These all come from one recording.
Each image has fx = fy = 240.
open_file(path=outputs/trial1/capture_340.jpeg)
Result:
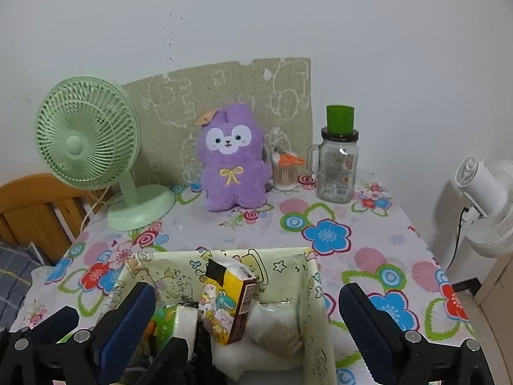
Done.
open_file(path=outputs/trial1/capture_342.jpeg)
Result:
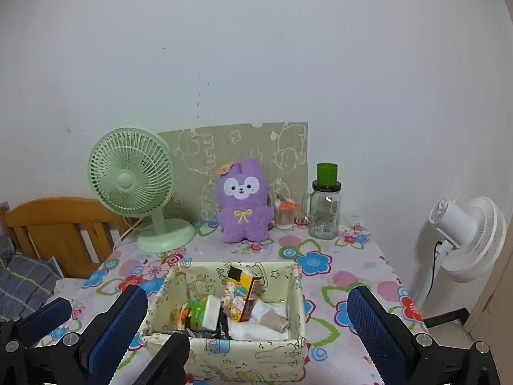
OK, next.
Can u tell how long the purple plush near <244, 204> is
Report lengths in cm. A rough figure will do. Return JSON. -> {"result_cm": 22}
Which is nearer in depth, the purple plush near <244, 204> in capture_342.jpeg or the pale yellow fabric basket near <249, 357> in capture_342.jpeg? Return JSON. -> {"result": "pale yellow fabric basket"}
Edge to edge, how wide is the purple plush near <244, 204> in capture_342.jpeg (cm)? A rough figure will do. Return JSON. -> {"result_cm": 12}
